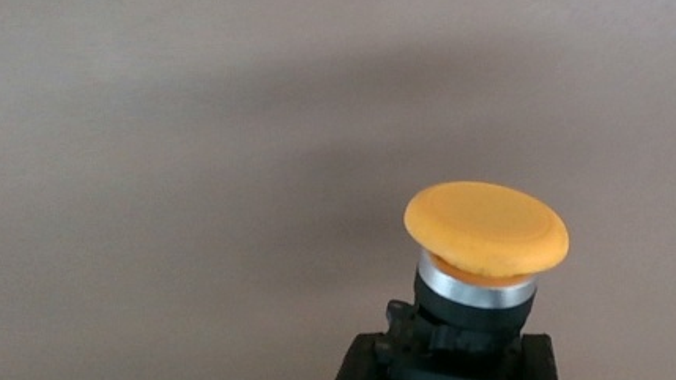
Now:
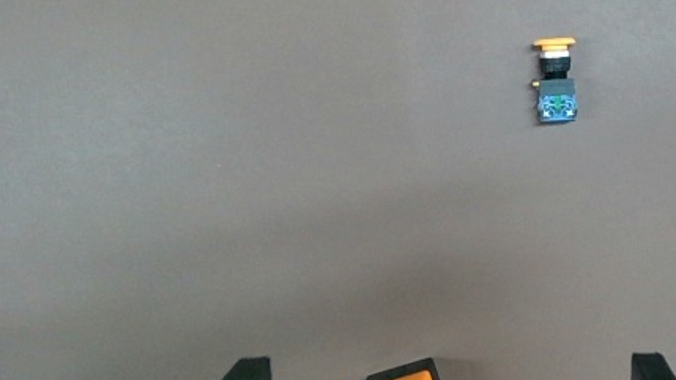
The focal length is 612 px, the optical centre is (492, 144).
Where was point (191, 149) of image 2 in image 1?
[44, 223]
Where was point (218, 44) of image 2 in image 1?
[79, 61]
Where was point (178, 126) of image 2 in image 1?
[22, 188]
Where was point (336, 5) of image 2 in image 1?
[276, 8]
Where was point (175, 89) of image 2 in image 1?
[13, 128]
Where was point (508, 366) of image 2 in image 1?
out of view
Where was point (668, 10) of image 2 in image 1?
out of view
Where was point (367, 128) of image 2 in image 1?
[326, 214]
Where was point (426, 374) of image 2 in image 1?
out of view
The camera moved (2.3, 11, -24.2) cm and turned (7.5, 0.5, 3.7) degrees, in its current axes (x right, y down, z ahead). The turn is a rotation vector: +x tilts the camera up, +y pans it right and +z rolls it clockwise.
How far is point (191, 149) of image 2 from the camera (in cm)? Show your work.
Same point in image 1: (44, 223)
Lens distortion: small
Without the rotation = (44, 223) rotated by (-7.5, -0.5, -3.7) degrees = (31, 337)
Shift in y = 337 - 149 = 188 px
Pixels from centre = 337 - 144 = 193 px
Depth = (focal length · move down - pixels from centre · move ahead) / shift = (612 · 11 - 193 · (-24.2)) / 188 = (6732 - (-4670.6)) / 188 = 11402.6 / 188 = 60.7 cm
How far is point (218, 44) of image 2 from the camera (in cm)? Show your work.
Same point in image 1: (79, 61)
Lens distortion: small
Without the rotation = (79, 61) rotated by (-7.5, -0.5, -3.7) degrees = (72, 168)
Shift in x = 72 - 218 = -146 px
Pixels from centre = 72 - 492 = -420 px
Depth = (focal length · move right - pixels from centre · move ahead) / shift = (612 · 2.3 - (-420) · (-24.2)) / (-146) = (1407.6 - 10164) / (-146) = -8756.4 / (-146) = 60.0 cm
